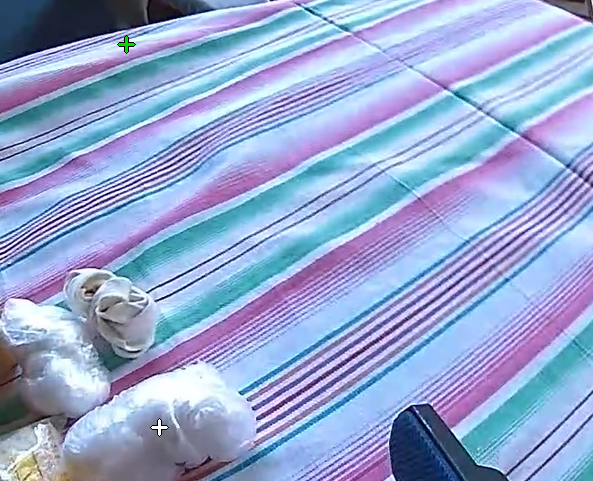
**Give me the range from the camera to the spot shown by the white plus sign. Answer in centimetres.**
Roughly 19.2 centimetres.

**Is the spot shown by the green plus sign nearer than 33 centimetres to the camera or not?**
No.

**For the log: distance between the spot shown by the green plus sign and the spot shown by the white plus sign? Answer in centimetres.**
Roughly 34.8 centimetres.

